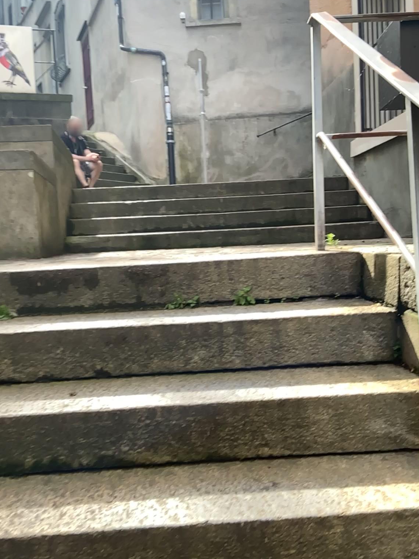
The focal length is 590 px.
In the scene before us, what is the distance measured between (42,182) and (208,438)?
101 inches

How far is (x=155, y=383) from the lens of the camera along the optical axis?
5.78 ft

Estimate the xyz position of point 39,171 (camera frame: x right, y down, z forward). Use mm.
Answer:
(-1082, -692, 3726)

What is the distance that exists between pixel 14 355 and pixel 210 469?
746 mm

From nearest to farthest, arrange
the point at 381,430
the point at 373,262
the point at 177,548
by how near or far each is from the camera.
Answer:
the point at 177,548 → the point at 381,430 → the point at 373,262

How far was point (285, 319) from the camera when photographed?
1901mm

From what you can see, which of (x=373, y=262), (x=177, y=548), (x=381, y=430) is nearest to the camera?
(x=177, y=548)

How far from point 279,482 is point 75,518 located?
492 millimetres

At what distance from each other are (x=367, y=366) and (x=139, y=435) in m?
0.75

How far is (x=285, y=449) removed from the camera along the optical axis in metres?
1.59

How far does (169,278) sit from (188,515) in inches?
40.3

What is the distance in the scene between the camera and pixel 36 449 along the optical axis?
1.56 metres

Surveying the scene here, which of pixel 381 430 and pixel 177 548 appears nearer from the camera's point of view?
pixel 177 548

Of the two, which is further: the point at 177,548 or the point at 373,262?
the point at 373,262

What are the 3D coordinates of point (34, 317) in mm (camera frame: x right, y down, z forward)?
(-614, 132, 2044)

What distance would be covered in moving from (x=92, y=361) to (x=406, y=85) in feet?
3.94

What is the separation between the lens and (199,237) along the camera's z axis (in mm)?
4821

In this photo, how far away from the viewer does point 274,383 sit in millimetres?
1721

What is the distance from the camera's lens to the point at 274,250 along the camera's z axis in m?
2.28

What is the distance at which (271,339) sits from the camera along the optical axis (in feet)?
6.21

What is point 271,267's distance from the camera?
2196mm

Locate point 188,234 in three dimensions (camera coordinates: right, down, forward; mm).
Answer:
(-172, -372, 4862)
